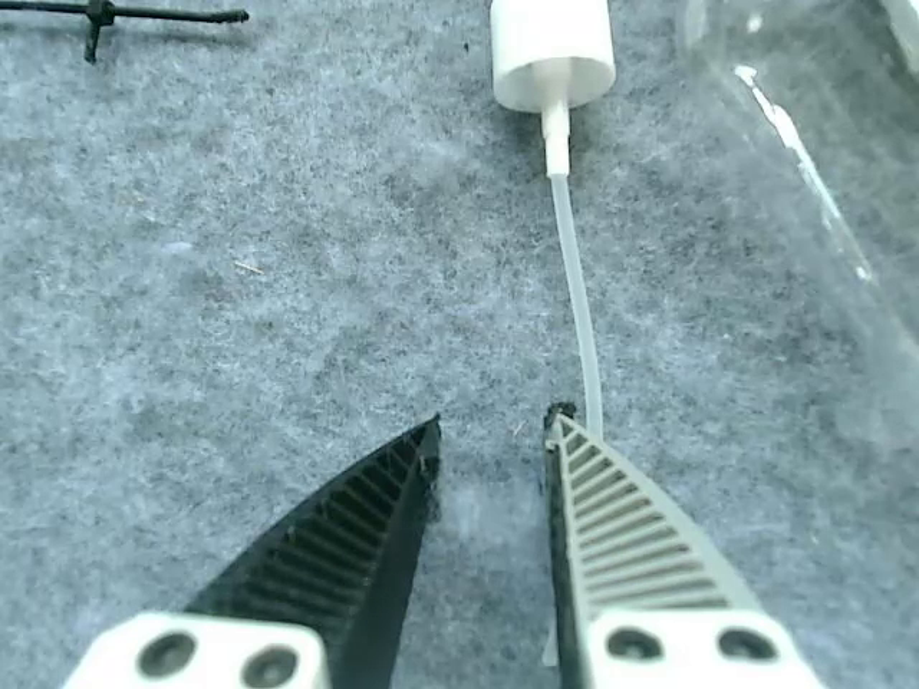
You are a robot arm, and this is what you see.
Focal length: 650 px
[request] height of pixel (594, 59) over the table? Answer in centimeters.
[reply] It's 1.8 centimeters up.
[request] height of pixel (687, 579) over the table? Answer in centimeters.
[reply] Its height is 4.1 centimeters.
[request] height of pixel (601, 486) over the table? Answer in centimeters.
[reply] It's 2.3 centimeters up.
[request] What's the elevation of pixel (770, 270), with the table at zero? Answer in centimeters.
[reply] Its height is 0.0 centimeters.
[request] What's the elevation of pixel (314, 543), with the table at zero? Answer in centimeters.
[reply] It's 3.9 centimeters up.
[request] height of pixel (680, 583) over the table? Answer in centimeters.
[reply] Its height is 4.2 centimeters.
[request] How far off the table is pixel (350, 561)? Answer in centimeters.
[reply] Its height is 4.0 centimeters.
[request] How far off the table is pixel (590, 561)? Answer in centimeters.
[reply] It's 3.8 centimeters up.
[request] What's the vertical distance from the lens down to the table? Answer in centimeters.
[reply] It's 13.2 centimeters up.
